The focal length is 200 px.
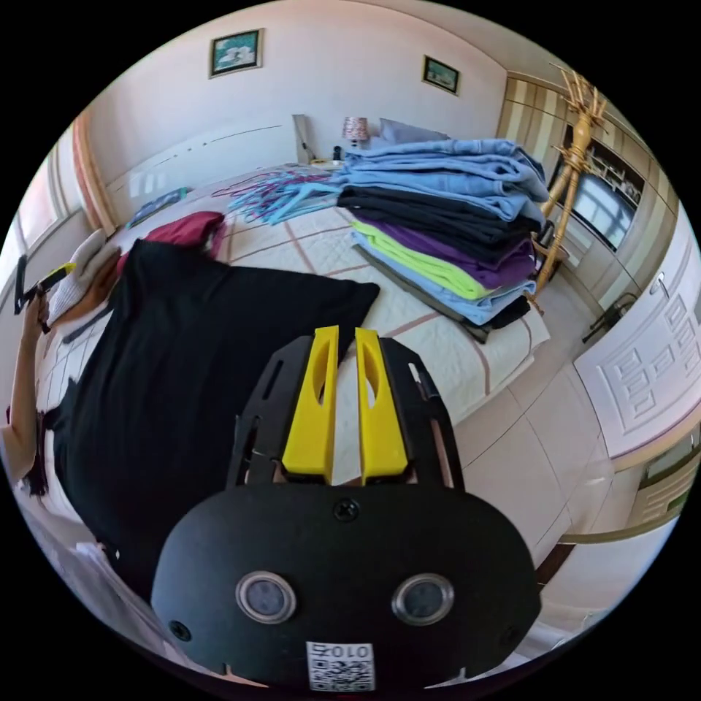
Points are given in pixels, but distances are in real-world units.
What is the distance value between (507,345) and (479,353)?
3.37 inches

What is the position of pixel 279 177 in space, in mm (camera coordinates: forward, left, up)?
(695, 326, 823)

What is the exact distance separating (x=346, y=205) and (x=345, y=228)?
0.529 ft

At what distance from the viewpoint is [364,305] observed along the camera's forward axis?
353 millimetres

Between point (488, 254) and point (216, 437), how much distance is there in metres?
0.452

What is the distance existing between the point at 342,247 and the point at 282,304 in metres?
0.247

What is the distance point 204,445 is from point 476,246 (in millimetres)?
473

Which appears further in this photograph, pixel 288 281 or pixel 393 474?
pixel 288 281

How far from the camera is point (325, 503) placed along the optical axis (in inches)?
1.79

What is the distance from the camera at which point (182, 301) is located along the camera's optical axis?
357 millimetres

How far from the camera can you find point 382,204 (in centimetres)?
30.8

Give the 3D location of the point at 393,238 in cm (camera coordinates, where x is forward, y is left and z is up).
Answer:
(37.0, -8.7, 23.9)

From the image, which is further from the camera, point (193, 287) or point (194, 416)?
point (193, 287)

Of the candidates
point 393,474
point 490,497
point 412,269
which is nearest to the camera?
point 393,474

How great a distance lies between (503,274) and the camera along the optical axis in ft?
0.827

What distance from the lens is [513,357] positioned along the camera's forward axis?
340 millimetres

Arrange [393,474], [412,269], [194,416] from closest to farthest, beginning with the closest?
1. [393,474]
2. [194,416]
3. [412,269]

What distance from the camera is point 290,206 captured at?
602 millimetres

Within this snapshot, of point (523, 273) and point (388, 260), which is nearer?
point (523, 273)

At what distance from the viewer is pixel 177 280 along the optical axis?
1.209ft

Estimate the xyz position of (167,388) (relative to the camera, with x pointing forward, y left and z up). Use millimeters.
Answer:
(257, 303, -52)

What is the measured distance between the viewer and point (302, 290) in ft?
1.233

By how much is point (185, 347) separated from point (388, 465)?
392 mm
